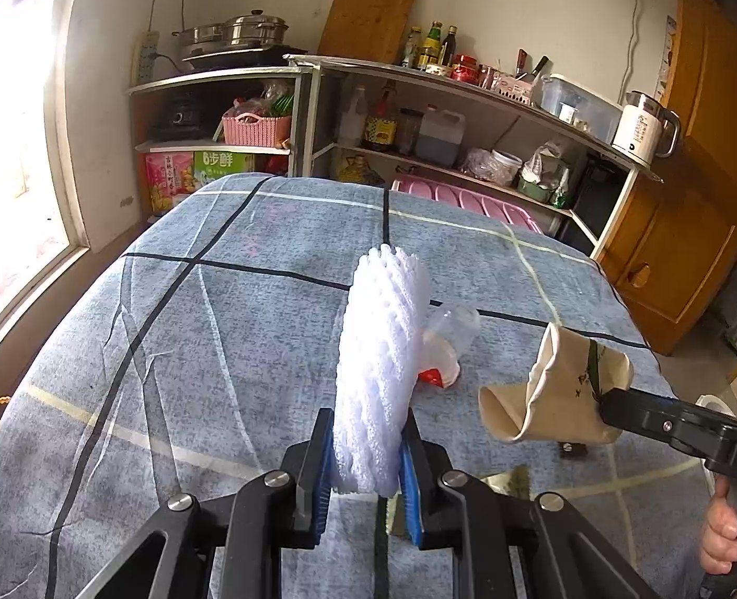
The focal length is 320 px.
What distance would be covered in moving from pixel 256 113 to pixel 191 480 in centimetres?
99.6

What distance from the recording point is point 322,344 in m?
0.201

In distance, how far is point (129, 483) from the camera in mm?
106

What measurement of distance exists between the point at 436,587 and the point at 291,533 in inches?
3.84

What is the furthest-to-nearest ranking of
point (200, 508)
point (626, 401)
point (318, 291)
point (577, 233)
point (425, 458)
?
point (577, 233), point (318, 291), point (626, 401), point (425, 458), point (200, 508)

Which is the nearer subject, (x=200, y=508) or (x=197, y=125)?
(x=200, y=508)

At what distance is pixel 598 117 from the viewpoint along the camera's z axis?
0.797m

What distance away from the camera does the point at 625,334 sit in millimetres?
278

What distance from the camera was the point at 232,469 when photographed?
0.128 metres

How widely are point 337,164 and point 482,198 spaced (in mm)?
594

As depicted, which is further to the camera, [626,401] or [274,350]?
[274,350]

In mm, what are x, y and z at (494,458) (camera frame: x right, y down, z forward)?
(72, 89, 156)

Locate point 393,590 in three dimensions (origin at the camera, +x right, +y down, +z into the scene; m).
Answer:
(0.011, 0.125, 0.096)

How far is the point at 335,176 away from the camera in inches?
50.15

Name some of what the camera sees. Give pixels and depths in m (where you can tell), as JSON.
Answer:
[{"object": "bench", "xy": [173, 334], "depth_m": 0.181}, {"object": "white foam net sleeve", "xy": [382, 355]}]

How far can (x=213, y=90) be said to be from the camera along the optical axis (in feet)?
2.865

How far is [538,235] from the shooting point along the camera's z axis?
40.9 cm

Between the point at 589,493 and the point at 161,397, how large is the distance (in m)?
0.266
